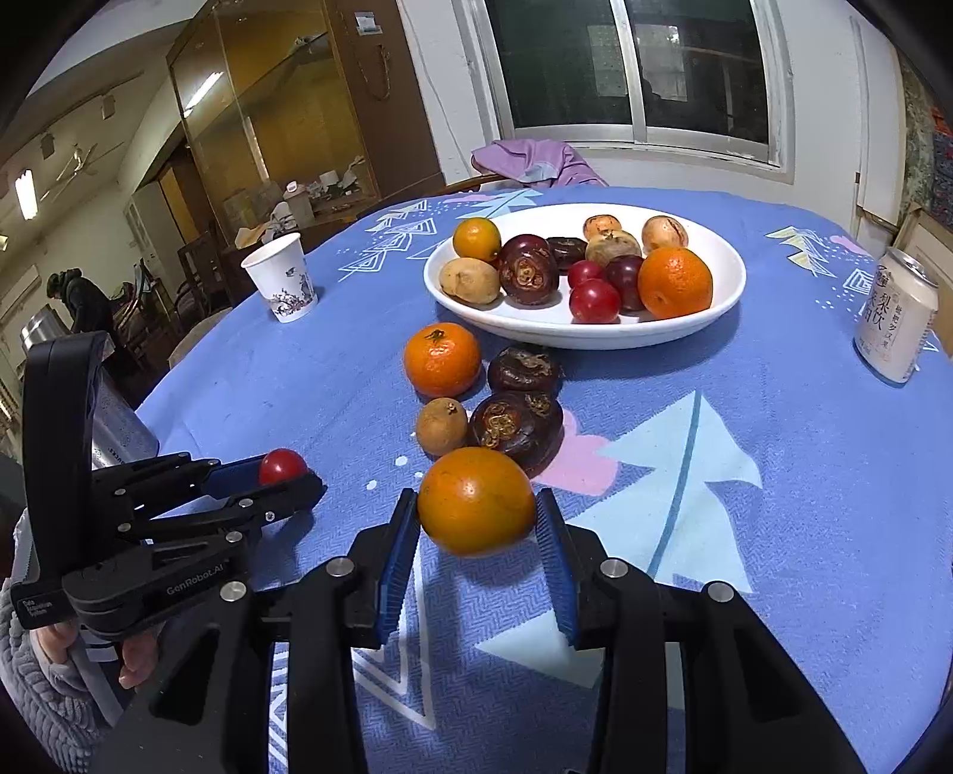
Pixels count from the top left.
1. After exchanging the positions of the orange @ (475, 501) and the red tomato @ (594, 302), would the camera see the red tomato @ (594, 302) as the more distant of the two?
no
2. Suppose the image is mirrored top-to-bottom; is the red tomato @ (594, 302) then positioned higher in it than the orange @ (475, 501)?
no
